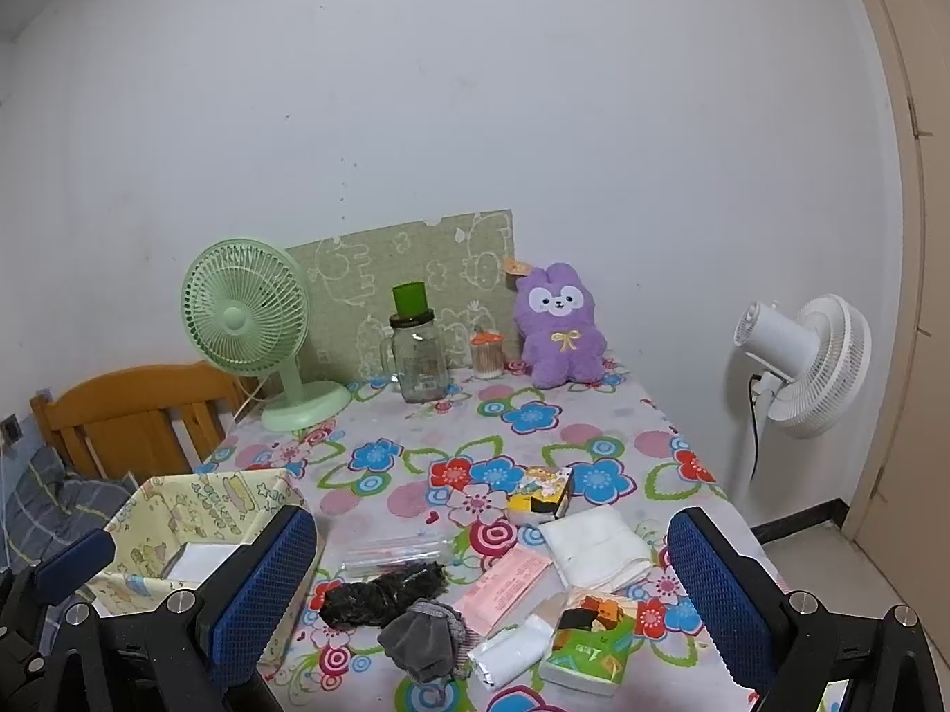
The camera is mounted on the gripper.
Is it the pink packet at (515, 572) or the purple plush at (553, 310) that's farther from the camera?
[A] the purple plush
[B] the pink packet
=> [A]
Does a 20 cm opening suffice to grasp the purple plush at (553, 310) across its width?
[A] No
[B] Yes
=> [B]
